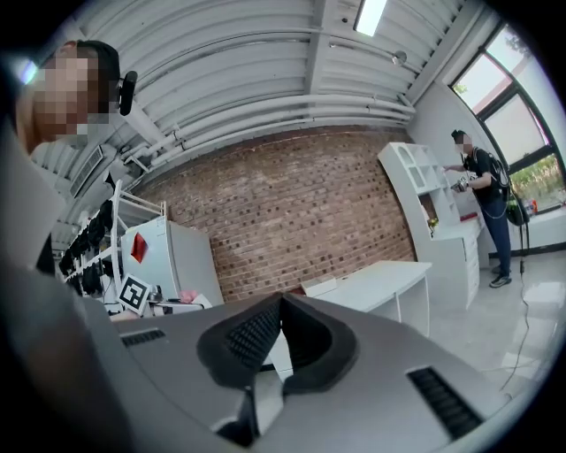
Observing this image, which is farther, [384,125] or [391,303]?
[384,125]

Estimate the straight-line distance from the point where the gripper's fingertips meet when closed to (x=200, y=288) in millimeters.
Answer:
984

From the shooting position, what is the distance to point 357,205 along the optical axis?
130.2 centimetres

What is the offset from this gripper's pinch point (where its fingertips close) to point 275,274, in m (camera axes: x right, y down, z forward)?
(-0.079, 0.379, 1.063)

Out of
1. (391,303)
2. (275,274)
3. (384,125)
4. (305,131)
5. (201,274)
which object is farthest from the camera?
(384,125)

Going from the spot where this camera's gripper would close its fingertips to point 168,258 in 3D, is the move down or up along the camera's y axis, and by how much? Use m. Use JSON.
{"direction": "down", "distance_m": 0.120}

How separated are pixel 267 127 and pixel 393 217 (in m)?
1.760

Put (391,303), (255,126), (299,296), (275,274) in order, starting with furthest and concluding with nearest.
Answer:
(255,126) > (275,274) > (391,303) > (299,296)

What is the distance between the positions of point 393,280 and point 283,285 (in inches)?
34.74

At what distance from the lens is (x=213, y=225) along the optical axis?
1239mm

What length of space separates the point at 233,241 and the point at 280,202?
0.596m

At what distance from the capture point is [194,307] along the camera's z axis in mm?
225

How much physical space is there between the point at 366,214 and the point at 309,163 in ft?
2.748

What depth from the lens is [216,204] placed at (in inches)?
50.25

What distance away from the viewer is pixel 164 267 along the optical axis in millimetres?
573

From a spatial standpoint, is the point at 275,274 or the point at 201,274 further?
the point at 275,274

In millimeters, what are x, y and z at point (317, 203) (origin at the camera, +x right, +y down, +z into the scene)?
(320, -233, 1295)

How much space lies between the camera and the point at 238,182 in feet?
4.341

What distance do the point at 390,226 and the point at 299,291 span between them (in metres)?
1.220

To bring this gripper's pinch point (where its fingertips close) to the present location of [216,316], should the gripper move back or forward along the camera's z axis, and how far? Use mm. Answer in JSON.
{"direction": "back", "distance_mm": 43}

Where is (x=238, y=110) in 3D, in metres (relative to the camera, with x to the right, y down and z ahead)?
(-0.461, -1.159, 1.026)

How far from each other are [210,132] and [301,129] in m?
1.096

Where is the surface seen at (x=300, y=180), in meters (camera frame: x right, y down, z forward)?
(0.160, -0.493, 1.339)

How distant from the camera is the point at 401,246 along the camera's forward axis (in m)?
1.230

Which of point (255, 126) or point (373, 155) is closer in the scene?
point (255, 126)

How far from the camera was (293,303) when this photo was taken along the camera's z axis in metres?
0.089

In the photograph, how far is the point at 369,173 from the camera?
4.527 ft
